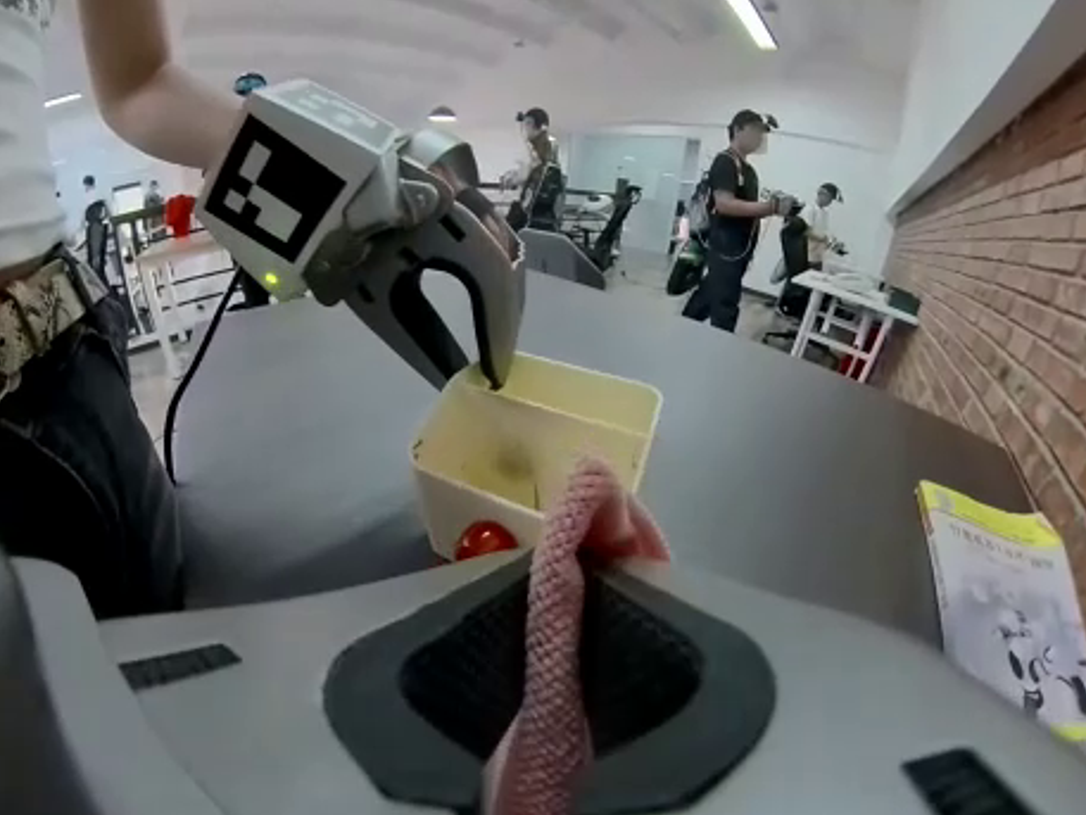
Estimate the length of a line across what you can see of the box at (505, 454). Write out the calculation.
Actual span ~ 14.7 cm
Edges: (415, 475), (656, 420)
Apparent span = sqrt((656 - 415)**2 + (475 - 420)**2) = 247 px
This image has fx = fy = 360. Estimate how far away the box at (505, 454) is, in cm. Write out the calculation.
Depth = focal length * actual span / apparent span = 360 * 14.7 / 247 = 21.4 cm
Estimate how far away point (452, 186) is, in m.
0.169
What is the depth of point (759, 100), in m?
3.629
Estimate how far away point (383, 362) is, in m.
0.445
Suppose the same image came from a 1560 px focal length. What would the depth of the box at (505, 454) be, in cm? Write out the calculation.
Depth = focal length * actual span / apparent span = 1560 * 14.7 / 247 = 92.8 cm
